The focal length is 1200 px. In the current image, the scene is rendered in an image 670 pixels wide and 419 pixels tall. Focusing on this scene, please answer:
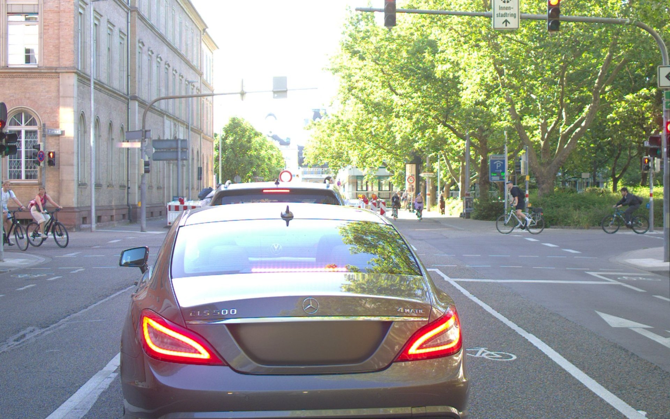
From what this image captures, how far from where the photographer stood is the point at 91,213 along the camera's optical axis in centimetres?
4497

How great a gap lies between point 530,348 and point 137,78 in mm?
46427

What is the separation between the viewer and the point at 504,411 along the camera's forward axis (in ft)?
27.5

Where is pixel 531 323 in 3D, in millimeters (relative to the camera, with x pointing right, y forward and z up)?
(2327, 13979, -1377)

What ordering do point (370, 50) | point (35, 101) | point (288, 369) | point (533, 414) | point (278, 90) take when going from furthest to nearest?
point (370, 50), point (278, 90), point (35, 101), point (533, 414), point (288, 369)

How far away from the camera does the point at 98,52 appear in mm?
46970

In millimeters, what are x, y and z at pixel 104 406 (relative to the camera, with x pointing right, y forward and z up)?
(-1638, 8571, -1430)

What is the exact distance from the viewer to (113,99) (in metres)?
50.2

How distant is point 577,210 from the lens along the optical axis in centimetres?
5039

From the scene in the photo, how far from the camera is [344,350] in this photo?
573cm

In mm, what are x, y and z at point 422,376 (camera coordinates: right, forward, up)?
(431, 5752, -818)

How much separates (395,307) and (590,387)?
13.2ft

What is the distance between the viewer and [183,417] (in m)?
5.58

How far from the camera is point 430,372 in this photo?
18.9 ft

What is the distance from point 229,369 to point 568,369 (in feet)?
17.9

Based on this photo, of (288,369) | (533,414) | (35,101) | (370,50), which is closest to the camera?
(288,369)

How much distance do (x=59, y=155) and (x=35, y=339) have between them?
32247 millimetres

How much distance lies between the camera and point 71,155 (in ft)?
145

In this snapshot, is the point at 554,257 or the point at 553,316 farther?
the point at 554,257

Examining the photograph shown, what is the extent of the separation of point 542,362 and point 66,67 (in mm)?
36064

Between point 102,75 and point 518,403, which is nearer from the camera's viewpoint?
point 518,403

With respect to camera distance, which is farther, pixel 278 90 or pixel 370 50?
pixel 370 50

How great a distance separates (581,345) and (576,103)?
4423 centimetres
